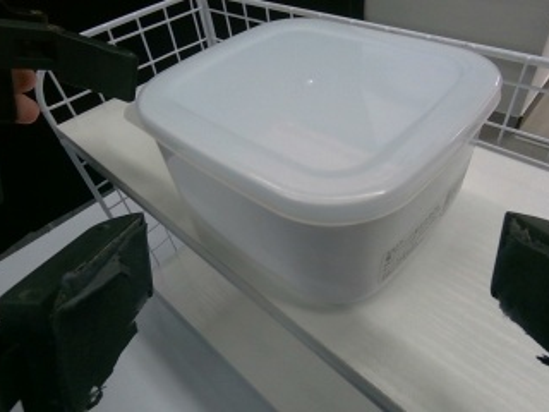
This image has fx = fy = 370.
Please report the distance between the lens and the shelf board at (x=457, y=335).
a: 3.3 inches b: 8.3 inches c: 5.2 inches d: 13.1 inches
c
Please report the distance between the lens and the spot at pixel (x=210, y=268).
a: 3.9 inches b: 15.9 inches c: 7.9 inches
b
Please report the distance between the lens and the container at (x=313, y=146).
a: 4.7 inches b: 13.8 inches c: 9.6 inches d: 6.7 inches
a
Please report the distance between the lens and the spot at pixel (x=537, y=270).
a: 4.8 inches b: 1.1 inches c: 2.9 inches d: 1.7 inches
c
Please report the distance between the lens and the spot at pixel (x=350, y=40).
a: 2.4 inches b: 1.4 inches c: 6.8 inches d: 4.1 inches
c
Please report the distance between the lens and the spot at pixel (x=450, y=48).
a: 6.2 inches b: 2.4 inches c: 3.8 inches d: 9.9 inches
a
